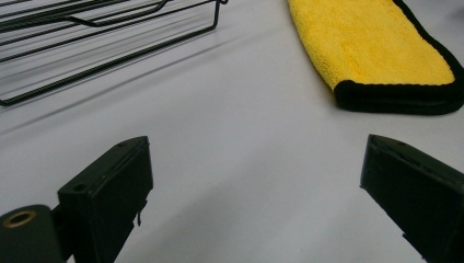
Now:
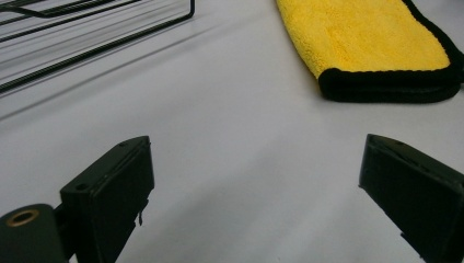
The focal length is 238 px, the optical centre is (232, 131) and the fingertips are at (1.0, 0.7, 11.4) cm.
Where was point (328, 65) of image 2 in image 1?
[344, 77]
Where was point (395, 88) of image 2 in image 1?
[404, 100]
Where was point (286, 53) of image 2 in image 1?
[302, 64]
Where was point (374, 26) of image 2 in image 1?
[384, 43]
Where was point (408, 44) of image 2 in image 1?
[416, 60]
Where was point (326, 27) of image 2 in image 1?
[340, 43]
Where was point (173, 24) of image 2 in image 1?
[197, 35]
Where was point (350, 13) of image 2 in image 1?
[361, 30]
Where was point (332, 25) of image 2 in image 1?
[345, 41]
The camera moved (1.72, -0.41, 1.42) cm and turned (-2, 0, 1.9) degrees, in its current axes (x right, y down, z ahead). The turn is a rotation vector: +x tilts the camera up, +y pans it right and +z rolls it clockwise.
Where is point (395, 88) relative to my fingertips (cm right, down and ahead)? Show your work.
Match in image 1: (404, 100)
Lens distortion: small
Without the rotation = (404, 100) rotated by (2, 0, -1.9) degrees = (404, 86)
Shift in x = 404 - 395 = 9 px, too small to triangulate
Depth: about 18.7 cm
Right of the camera: about 13.0 cm
Down from the camera: about -3.4 cm
Offset = (right, down, depth) - fingertips = (13.0, -3.4, 18.7) - (1.0, 0.7, 11.4) = (12.0, -4.1, 7.3) cm
Between the fingers? no
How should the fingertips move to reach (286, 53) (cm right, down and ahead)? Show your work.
Match in image 1: (302, 64)
Lens distortion: small
Without the rotation = (302, 64) rotated by (2, 0, -1.9) degrees = (300, 53)
Shift in x = 300 - 286 = 14 px
Pixels from centre = 300 - 232 = 68 px
Depth = (focal length * move right - pixels from centre * move ahead) / shift = (238 * 1.72 - 68 * 1.42) / 14 = (409.36 - 96.56) / 14 = 312.8 / 14 = 22.3 cm
Right of the camera = (x - centre x) * depth / focal length = (286 - 232) * 22.3 / 238 = 5.1 cm
Down from the camera = (y - centre y) * depth / focal length = (53 - 131) * 22.3 / 238 = -7.3 cm
Offset = (right, down, depth) - fingertips = (5.1, -7.3, 22.3) - (1.0, 0.7, 11.4) = (4.1, -8.0, 10.9) cm
Between the fingers? no
